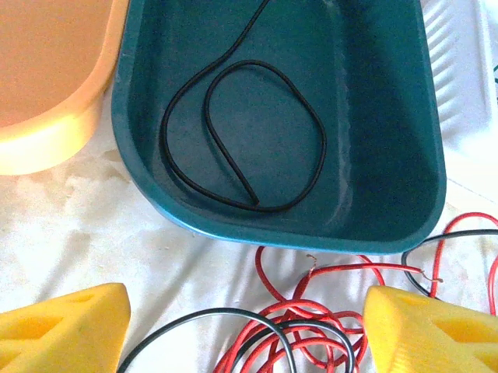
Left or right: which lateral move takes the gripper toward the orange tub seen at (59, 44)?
Left
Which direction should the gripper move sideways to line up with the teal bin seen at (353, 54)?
Right
